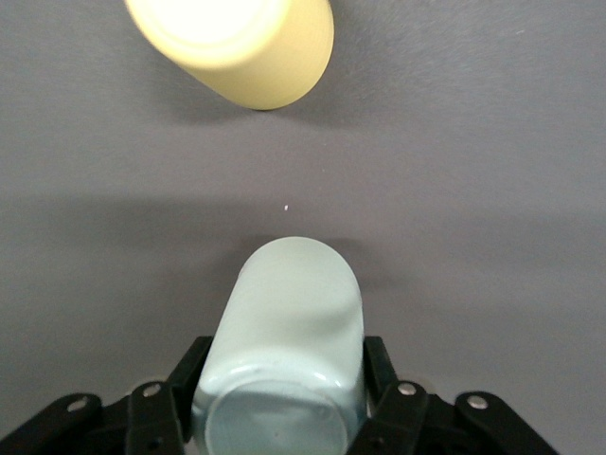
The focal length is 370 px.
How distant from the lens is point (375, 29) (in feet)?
0.619

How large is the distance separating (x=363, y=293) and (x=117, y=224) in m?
0.153

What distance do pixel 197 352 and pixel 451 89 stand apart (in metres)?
0.180

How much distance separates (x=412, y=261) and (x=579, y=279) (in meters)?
0.105

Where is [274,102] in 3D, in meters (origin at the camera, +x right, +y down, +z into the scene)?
(-0.016, -0.063, 0.183)

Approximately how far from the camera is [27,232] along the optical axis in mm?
218

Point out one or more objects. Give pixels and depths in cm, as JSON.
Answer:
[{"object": "mint green cup", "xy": [285, 352], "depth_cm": 11.0}]

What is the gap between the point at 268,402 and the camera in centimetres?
10.8

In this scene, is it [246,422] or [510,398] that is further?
[510,398]

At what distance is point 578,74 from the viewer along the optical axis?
0.193 metres

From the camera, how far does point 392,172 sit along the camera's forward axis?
207 mm

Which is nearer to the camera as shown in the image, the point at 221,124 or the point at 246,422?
the point at 246,422

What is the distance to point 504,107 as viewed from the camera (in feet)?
0.649

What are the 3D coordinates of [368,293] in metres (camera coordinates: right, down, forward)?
(0.039, 0.040, 0.226)

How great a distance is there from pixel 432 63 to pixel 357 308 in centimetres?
13.5

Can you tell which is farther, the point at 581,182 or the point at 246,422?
the point at 581,182

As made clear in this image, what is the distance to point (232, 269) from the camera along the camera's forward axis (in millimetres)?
223

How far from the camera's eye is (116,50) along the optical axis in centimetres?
19.2
